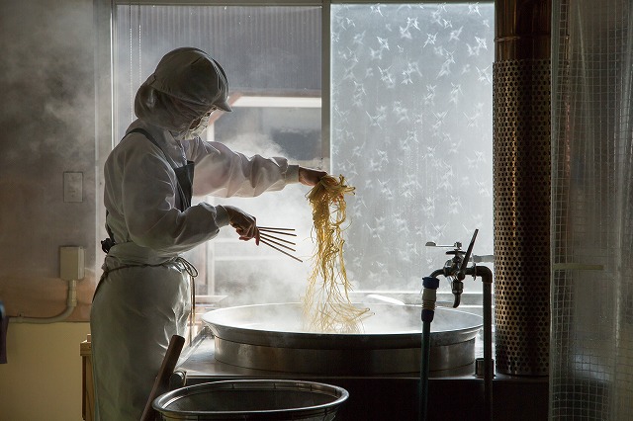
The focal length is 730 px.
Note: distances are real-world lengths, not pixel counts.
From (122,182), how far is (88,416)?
67.5 inches

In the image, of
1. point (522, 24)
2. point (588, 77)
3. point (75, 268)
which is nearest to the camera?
point (588, 77)

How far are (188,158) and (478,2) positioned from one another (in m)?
2.07

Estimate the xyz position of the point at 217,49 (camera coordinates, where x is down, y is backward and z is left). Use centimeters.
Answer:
(-89, -405, 55)

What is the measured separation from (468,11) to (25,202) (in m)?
2.67

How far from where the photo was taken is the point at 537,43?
2240 millimetres

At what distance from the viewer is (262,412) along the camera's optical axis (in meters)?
1.46

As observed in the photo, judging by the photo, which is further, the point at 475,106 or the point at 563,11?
the point at 475,106

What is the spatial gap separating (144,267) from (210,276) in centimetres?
170

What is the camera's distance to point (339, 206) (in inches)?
114

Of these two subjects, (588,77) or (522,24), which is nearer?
(588,77)

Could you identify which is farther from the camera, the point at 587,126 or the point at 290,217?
the point at 290,217

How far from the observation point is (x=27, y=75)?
158 inches

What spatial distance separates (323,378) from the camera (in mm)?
2131

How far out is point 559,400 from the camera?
1.91 meters

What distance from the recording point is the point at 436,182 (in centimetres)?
403

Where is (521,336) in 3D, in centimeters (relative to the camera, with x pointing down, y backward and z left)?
(39, -226, -64)

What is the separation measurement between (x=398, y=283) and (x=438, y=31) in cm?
142

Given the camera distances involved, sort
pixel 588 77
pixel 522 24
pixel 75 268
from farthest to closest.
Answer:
1. pixel 75 268
2. pixel 522 24
3. pixel 588 77

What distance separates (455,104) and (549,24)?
5.80ft

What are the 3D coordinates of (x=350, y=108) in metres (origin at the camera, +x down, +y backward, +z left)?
(-0.57, -4.05, -0.19)

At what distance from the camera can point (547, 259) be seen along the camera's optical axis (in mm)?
2242

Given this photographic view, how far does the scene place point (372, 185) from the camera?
4.05m
